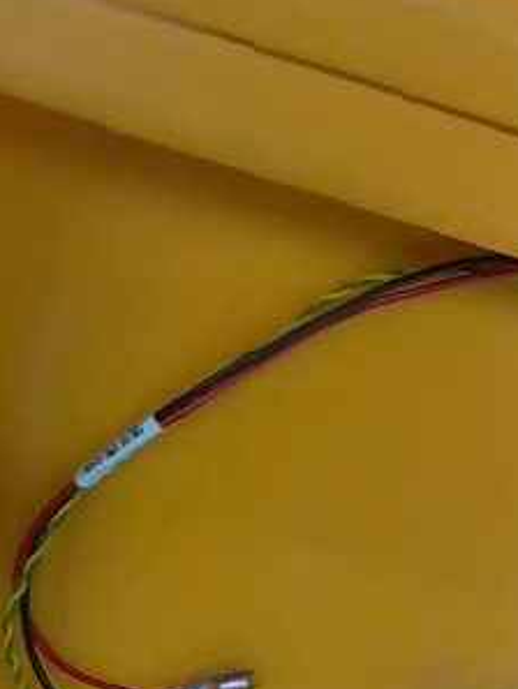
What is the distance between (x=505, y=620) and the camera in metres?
0.206

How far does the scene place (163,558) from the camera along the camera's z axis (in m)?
0.211

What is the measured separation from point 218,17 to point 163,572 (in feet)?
0.435

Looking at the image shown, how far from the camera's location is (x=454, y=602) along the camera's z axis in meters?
0.206

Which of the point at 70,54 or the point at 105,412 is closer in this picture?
the point at 70,54

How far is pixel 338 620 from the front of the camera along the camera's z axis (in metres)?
0.210

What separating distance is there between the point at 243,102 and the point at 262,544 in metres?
0.115

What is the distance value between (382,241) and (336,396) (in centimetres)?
3.5

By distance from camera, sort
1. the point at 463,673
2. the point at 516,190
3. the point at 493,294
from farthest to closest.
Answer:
the point at 463,673, the point at 493,294, the point at 516,190

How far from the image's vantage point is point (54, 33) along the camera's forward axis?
0.403ft

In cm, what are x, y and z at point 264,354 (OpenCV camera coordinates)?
(0.2, 0.3, 19.6)

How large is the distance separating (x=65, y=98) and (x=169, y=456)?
0.321 feet

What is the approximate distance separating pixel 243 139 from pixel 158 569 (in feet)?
0.396

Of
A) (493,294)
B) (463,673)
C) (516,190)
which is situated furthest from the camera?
(463,673)

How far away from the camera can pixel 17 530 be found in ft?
0.698

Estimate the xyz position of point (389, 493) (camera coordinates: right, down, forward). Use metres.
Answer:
(0.029, 0.034, 0.202)

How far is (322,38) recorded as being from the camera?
0.120 meters

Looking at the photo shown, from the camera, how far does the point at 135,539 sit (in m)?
0.210

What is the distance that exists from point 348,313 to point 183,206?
0.040 m

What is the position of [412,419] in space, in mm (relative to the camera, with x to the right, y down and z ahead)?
(34, 17, 197)

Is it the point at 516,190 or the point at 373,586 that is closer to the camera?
the point at 516,190

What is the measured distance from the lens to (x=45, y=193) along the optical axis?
194 mm

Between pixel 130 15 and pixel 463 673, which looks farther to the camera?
pixel 463 673
